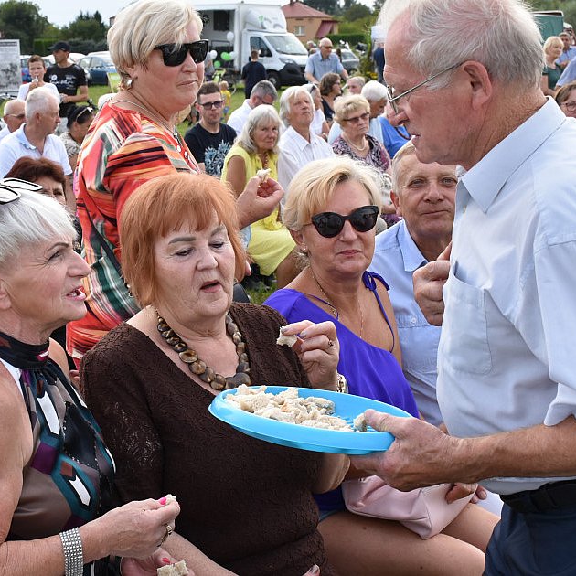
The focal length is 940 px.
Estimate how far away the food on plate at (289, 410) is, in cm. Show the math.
Edges: (220, 397), (347, 420)
Actual size ~ 30.9 cm
Apparent size = sqrt((347 - 220)**2 + (420 - 397)**2) = 129 px
Depth = focal length * actual size / apparent size = 940 * 30.9 / 129 = 225.2 cm
